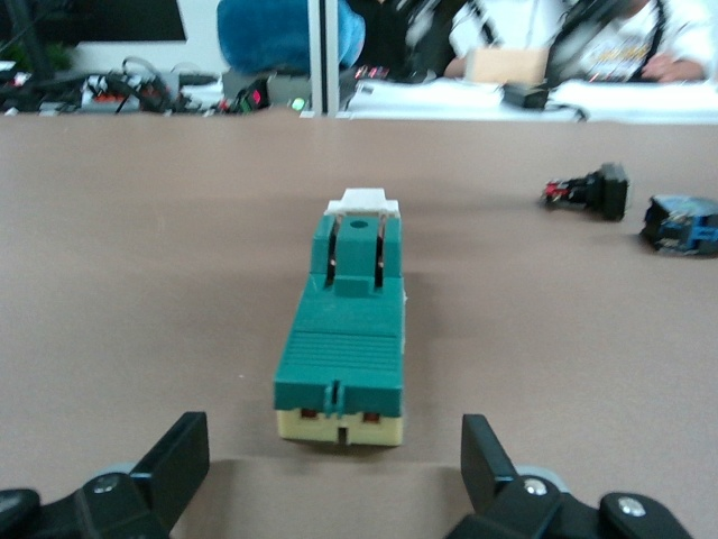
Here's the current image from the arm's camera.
Depth of the spot at pixel (649,155) from the viewer, in inches? Reply in plain English.

20.5 in or so.

How much depth separates the spot at pixel (222,255) from the spot at pixel (80,206), in inches? Reply in plain English.

Approximately 2.9 in.

For this image, determine the depth of the spot at pixel (334,380). I need it in inches. Reply in plain English.

The depth is 5.7 in.

